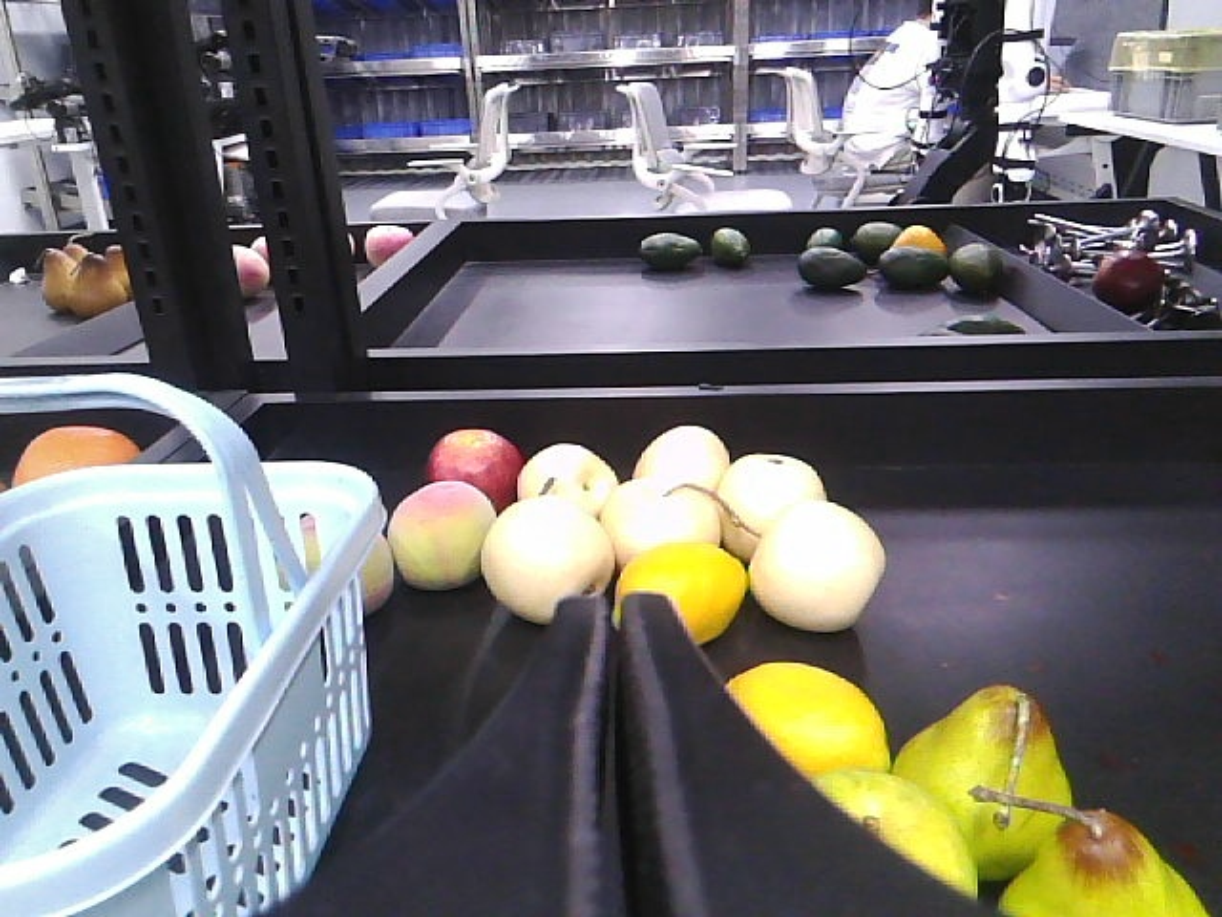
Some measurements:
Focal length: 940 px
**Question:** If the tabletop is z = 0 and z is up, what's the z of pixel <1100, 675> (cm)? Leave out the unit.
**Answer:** 0.0

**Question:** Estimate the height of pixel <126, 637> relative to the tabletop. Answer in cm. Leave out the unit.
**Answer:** 6.4

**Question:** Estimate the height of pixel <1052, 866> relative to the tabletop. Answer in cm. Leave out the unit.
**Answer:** 7.5

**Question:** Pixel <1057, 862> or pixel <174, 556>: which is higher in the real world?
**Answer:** pixel <174, 556>

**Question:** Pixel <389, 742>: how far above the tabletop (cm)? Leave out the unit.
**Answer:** 0.0

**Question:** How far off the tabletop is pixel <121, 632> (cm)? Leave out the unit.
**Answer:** 6.8

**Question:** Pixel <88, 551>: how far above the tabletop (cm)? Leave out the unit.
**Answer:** 11.8

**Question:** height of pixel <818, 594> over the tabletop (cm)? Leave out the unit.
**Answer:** 4.0

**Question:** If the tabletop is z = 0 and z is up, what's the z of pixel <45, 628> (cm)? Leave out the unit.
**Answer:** 9.1

